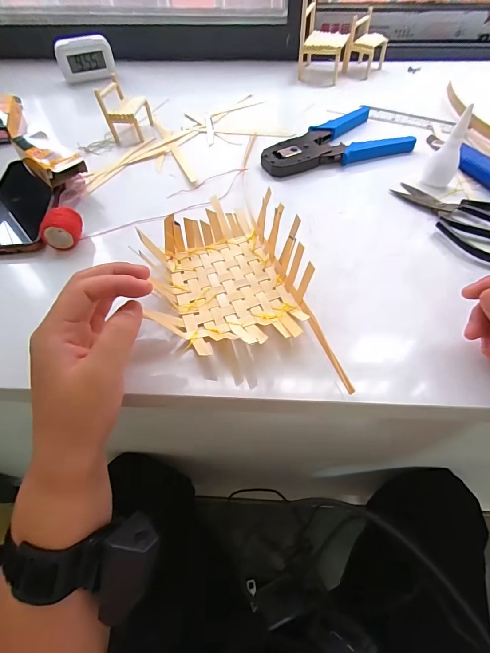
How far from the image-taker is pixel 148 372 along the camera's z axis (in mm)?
277

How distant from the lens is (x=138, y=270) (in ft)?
0.824

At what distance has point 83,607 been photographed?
10.55 inches

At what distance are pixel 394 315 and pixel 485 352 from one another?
0.073 metres

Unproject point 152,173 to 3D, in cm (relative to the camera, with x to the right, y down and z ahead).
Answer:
(-11.6, -19.1, 43.2)

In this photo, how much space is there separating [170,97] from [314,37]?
0.249 metres

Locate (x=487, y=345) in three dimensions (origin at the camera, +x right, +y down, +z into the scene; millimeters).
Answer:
(187, 15, 267)

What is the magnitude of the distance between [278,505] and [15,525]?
2.043 ft

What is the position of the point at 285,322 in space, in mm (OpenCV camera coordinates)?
(34, -4, 293)

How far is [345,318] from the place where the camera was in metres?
0.310

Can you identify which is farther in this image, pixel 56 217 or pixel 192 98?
pixel 192 98

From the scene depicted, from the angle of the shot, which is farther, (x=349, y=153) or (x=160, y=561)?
(x=160, y=561)

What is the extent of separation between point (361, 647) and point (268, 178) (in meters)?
0.558

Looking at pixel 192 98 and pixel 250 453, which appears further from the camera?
pixel 250 453

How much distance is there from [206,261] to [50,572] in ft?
0.889

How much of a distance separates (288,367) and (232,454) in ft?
1.764

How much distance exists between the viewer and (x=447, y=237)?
0.353m

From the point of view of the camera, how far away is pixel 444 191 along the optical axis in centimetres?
40.4

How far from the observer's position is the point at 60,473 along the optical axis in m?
0.218

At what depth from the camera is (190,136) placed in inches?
18.87

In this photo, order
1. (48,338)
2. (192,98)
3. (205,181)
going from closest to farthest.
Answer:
(48,338) → (205,181) → (192,98)

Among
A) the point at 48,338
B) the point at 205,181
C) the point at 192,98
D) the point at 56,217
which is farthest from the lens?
the point at 192,98

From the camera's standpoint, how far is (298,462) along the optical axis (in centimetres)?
77.6
